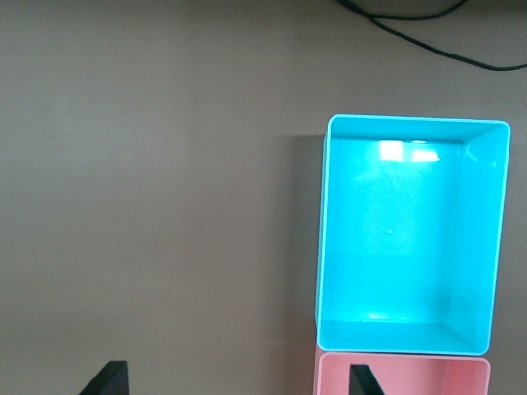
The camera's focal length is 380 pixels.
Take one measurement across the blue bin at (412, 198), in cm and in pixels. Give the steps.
Real span ~ 32.3 cm
Edge pixels: (406, 352), (418, 118)
Span in the image = sqrt((418 - 406)**2 + (352 - 118)**2) = 234 px
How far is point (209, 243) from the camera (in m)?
0.60
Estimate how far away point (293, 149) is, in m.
0.59
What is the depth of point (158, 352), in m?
0.62
